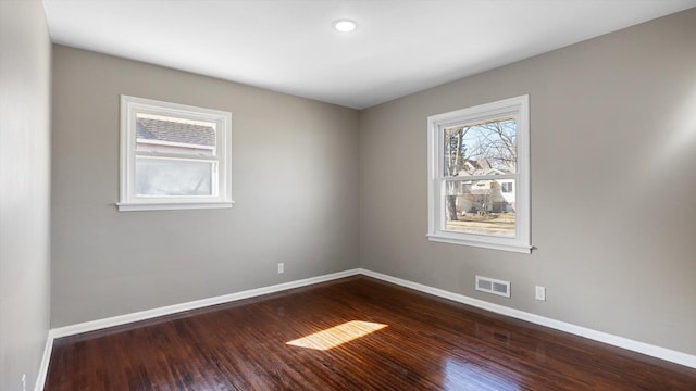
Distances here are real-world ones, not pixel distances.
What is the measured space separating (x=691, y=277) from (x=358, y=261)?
368 cm

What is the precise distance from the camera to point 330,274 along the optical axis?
4.90 meters

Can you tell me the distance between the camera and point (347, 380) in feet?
7.47

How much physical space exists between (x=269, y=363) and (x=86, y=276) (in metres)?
1.93

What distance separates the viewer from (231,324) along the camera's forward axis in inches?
128

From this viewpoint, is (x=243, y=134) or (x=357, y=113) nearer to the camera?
(x=243, y=134)

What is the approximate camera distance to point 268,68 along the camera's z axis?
3562mm

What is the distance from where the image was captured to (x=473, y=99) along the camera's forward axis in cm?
375

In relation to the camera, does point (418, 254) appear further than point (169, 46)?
Yes

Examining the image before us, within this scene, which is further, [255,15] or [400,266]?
[400,266]

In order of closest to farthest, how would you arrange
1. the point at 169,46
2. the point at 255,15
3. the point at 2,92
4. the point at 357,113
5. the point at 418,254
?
1. the point at 2,92
2. the point at 255,15
3. the point at 169,46
4. the point at 418,254
5. the point at 357,113

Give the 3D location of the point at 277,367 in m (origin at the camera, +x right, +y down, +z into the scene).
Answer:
(-0.51, 1.24, 2.45)

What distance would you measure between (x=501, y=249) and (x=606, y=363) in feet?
4.14

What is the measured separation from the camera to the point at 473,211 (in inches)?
152

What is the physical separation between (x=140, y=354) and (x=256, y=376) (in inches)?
39.8

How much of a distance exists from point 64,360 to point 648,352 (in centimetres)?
442

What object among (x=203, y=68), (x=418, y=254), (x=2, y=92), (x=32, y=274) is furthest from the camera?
(x=418, y=254)

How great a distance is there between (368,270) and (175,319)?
8.82 feet

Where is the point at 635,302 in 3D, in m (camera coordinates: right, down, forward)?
(2.26, 0.84, 2.67)

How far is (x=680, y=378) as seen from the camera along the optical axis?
228 cm

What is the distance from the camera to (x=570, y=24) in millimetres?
2641

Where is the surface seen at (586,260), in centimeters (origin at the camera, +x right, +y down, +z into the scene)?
(206, 56, 293)

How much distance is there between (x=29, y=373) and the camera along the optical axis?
1855 millimetres
